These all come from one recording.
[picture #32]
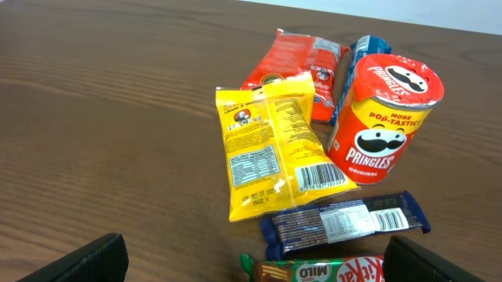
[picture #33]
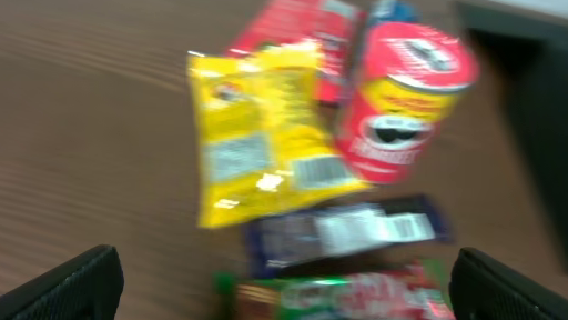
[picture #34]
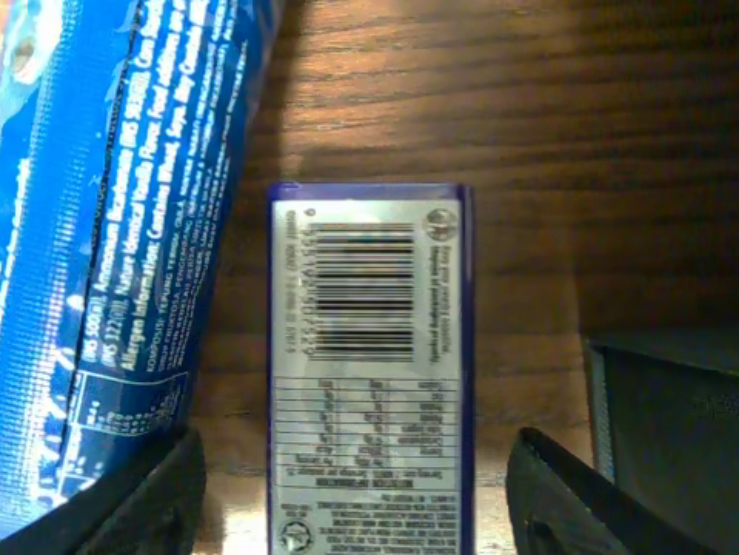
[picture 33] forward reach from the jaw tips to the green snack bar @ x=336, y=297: 7 centimeters
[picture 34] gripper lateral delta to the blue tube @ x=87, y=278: left: 4 centimeters
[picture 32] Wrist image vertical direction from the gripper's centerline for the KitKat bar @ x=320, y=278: down
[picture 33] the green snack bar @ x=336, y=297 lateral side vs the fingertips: right
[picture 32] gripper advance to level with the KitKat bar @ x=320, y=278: 6 centimeters
